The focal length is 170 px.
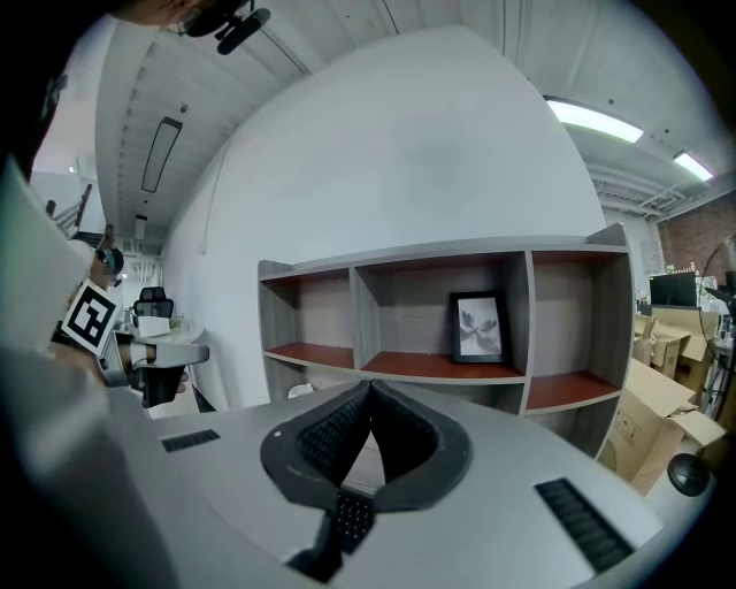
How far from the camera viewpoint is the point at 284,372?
1.653ft

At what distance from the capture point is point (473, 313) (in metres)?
0.338

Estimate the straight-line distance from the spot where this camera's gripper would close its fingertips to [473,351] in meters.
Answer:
0.299

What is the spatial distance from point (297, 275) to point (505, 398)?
0.589 m

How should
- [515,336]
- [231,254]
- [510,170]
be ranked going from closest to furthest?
[515,336] < [510,170] < [231,254]

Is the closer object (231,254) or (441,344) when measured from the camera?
(441,344)

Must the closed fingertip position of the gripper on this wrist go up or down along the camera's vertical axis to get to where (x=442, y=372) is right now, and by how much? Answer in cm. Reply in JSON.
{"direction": "down", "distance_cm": 9.0}

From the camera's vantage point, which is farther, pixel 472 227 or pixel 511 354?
pixel 472 227

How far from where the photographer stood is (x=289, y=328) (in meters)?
0.538

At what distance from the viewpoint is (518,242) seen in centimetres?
31.2

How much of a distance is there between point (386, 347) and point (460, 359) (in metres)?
0.186

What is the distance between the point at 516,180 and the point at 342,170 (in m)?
0.510

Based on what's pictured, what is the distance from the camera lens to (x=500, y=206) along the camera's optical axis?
0.330 meters

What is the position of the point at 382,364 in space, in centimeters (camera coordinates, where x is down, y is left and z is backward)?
(14.9, -2.6, -35.7)

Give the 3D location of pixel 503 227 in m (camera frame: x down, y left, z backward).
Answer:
(-0.157, -0.307, -0.330)

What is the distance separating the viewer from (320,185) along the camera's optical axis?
0.528 m

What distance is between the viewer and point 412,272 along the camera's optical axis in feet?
1.365

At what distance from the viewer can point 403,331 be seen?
1.390 feet

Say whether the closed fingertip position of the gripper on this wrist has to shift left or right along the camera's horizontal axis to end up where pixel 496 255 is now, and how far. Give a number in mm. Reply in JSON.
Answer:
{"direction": "right", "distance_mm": 222}

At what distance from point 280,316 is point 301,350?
0.135 metres

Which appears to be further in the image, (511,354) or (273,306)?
(273,306)

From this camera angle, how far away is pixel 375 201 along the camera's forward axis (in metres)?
0.450

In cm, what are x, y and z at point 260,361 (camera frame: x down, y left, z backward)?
(28.5, 46.7, -64.0)

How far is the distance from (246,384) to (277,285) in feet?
1.982

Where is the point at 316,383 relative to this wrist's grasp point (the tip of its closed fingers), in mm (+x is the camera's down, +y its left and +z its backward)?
(245, 173, -426)

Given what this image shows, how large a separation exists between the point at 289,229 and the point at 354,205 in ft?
0.889

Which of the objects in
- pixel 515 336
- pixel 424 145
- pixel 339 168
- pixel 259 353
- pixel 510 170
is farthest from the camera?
pixel 259 353
